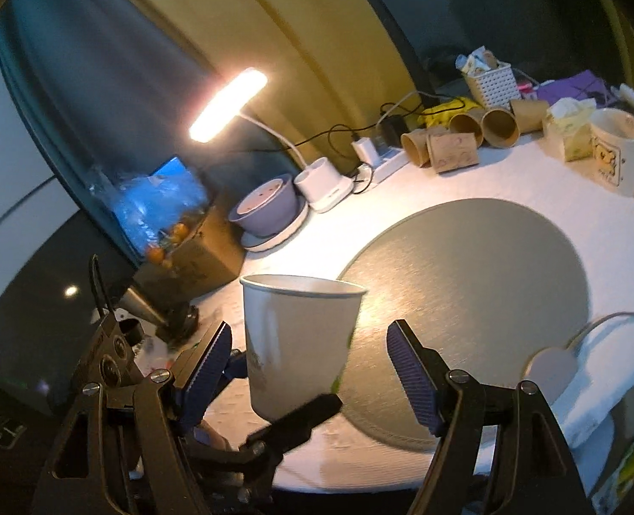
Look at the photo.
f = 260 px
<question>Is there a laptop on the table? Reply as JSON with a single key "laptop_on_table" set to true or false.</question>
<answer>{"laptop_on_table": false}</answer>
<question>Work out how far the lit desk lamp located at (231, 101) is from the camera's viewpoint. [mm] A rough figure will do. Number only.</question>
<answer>347</answer>
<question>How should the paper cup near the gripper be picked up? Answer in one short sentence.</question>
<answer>Grip it gently around the sides so the thin paper doesn't crush.</answer>
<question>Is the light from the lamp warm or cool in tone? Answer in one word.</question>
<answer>Warm</answer>
